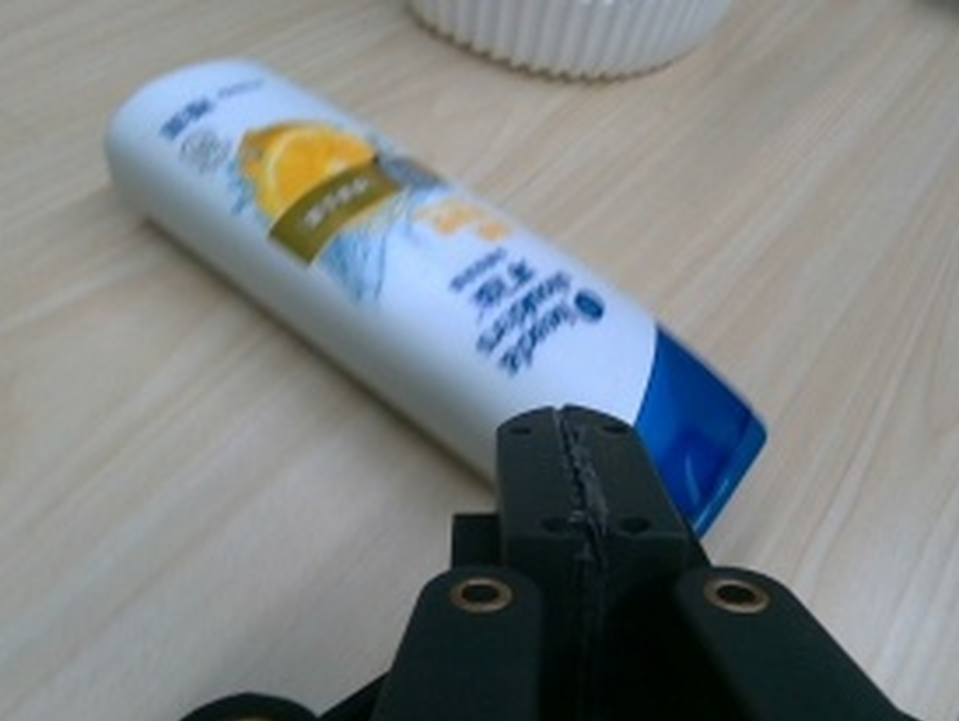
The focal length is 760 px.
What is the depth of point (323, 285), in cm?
16.9
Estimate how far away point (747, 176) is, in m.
0.26
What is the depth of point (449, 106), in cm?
25.7
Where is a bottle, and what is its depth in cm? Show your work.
Position in the image: (418, 278)
Opposite edges: (367, 383), (491, 209)
Span in the image = sqrt((491 - 367)^2 + (383 - 209)^2) = 214 px
True span: about 5.0 cm
Depth = focal length * true span / span in the image = 760 * 5.0 / 214 = 17.8 cm
